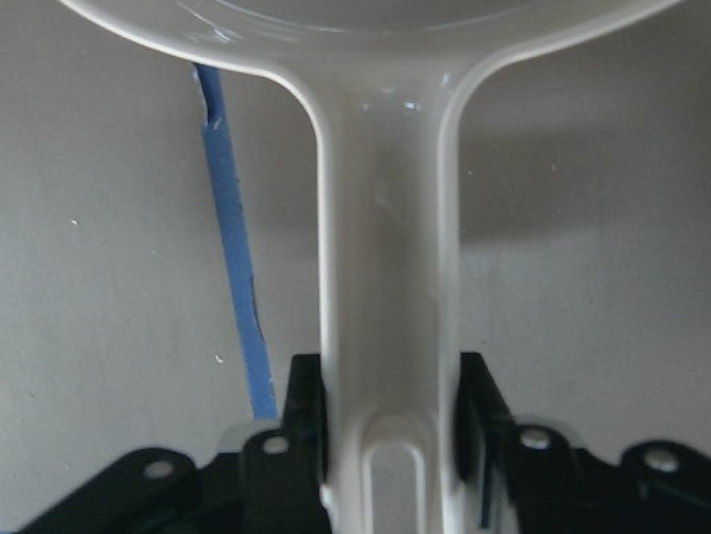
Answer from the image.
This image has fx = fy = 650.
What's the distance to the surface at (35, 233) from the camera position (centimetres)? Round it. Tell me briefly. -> Roughly 25 cm from the viewpoint.
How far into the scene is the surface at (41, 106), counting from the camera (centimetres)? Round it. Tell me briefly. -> Maybe 24 cm.
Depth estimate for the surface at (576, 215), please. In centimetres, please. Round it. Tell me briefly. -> The depth is 22 cm.
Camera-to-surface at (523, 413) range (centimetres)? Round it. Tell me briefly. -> Its depth is about 25 cm.
